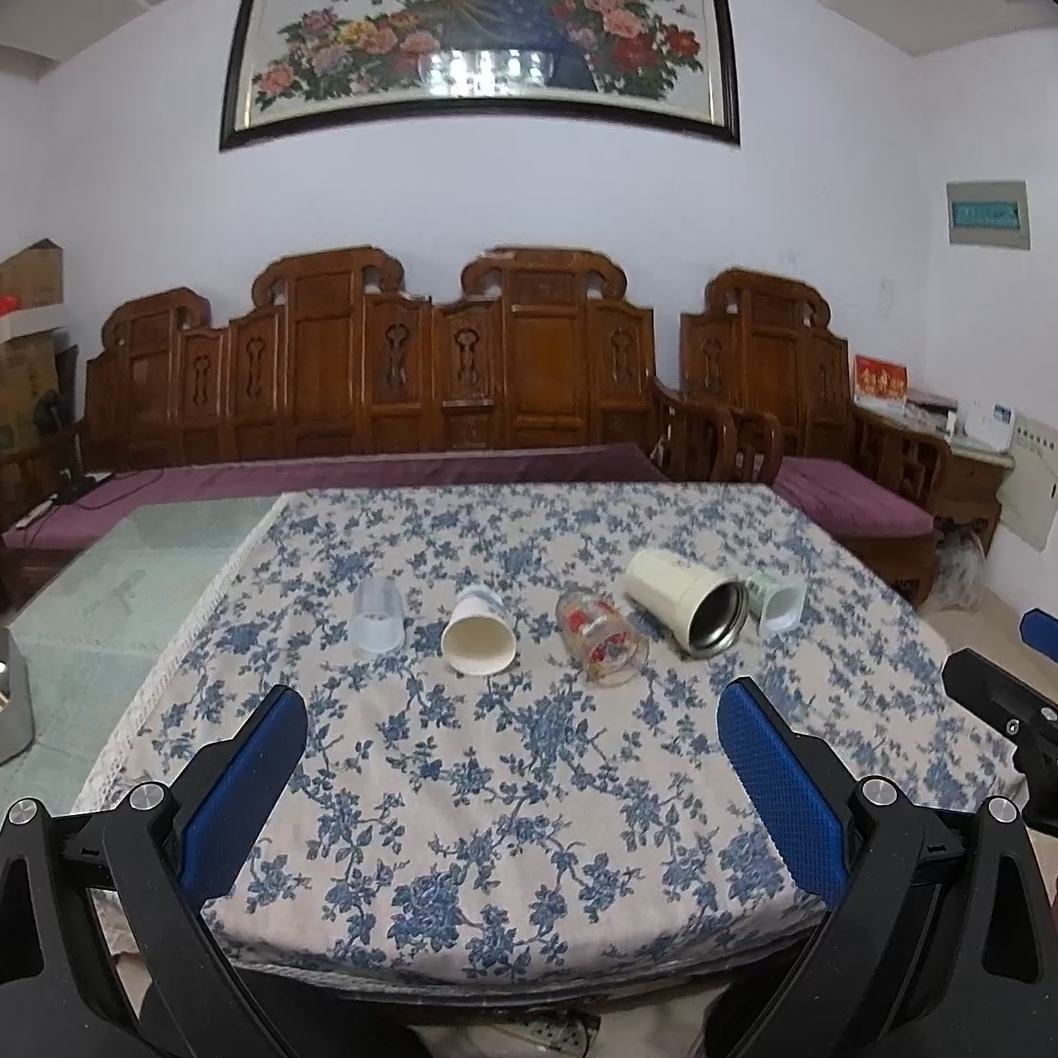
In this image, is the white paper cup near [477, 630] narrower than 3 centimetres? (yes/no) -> no
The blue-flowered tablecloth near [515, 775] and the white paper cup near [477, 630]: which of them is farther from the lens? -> the white paper cup
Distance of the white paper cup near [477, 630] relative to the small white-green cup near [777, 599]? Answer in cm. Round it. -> ~35 centimetres
